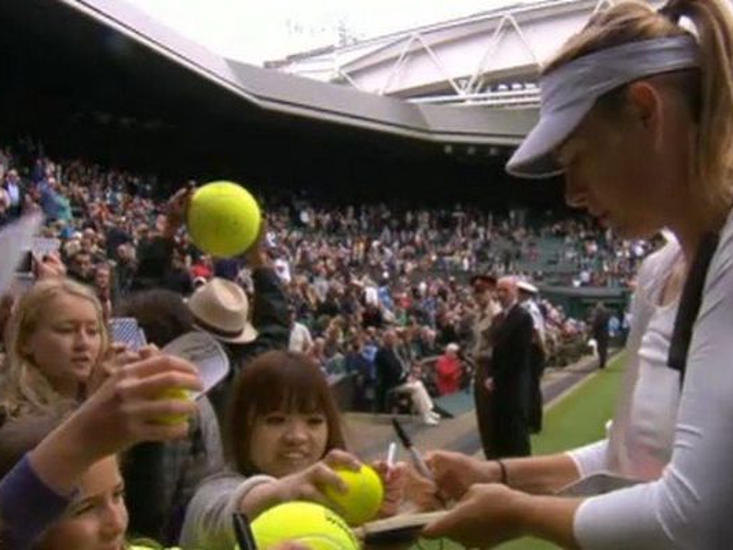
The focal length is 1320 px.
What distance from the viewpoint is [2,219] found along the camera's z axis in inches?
227

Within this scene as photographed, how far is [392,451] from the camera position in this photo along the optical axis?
2469mm

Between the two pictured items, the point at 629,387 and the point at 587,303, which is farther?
the point at 587,303

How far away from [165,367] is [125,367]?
0.05 metres

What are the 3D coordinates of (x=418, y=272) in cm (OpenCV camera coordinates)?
(147, -6, 3724)

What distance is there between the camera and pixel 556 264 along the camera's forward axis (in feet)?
140

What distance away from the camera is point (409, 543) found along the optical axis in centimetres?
212

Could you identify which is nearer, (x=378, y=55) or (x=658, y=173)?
(x=658, y=173)

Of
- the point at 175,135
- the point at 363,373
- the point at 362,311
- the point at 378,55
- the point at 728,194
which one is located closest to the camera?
the point at 728,194

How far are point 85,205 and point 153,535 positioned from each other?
19.0 meters

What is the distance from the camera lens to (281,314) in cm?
514

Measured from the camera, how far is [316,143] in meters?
39.4

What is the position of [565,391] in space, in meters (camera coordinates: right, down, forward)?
(3.08, 1.79, 20.35)

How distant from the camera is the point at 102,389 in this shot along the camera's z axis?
148cm

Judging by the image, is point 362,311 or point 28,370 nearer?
point 28,370

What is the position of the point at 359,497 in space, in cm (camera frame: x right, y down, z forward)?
(-1, 38, 226)

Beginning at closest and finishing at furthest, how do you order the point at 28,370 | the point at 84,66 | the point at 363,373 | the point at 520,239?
the point at 28,370
the point at 363,373
the point at 84,66
the point at 520,239

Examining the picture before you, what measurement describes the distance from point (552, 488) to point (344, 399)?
12.8 meters

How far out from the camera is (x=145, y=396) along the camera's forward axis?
1.43 m

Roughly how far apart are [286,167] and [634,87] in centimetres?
3704

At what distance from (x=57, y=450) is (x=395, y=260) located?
35094 millimetres

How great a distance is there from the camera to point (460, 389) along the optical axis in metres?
19.0

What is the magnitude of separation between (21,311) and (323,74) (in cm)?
5344
